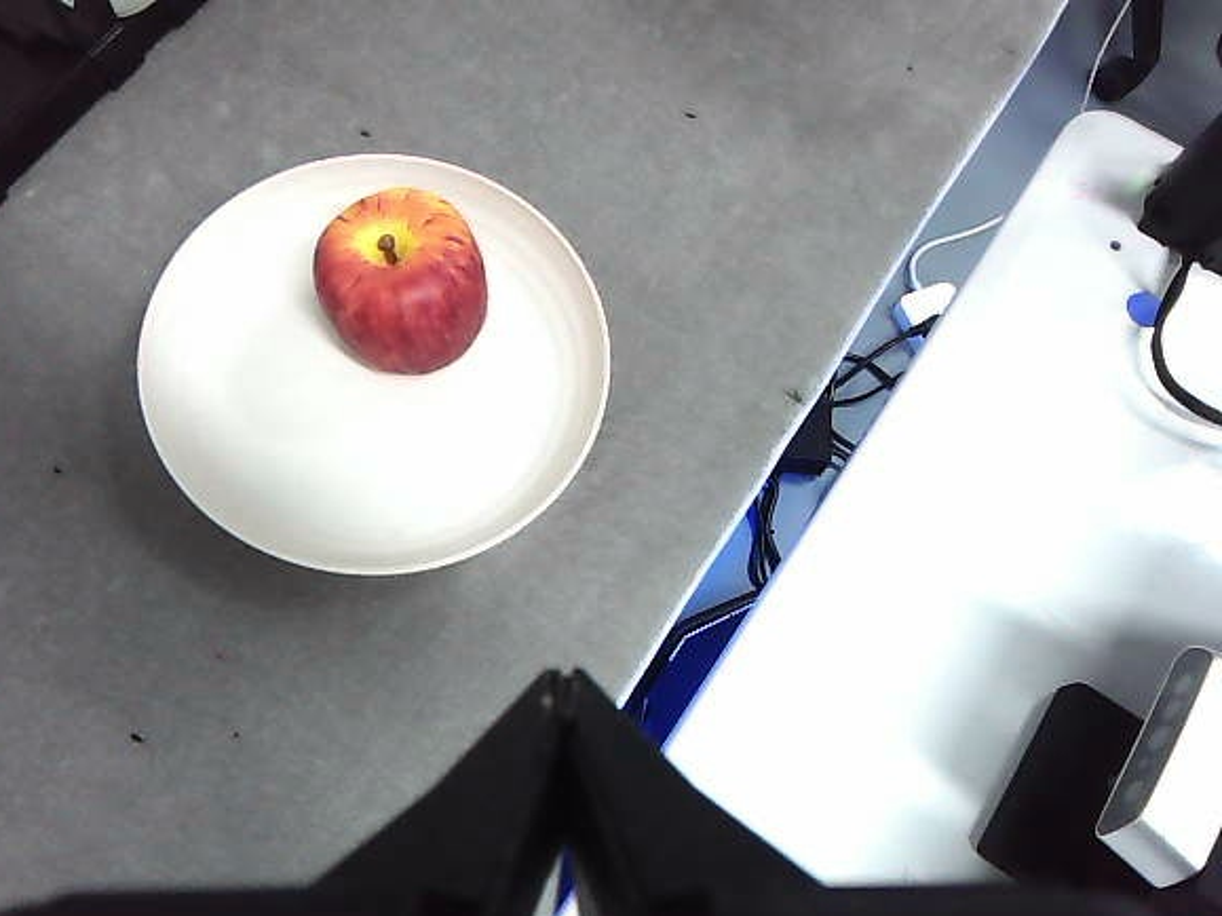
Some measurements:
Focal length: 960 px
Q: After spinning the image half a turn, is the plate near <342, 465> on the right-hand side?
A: yes
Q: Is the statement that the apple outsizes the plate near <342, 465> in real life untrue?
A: yes
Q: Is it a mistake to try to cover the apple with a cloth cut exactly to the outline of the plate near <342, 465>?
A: no
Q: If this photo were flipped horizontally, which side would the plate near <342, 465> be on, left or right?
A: right
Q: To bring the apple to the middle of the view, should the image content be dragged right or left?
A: right
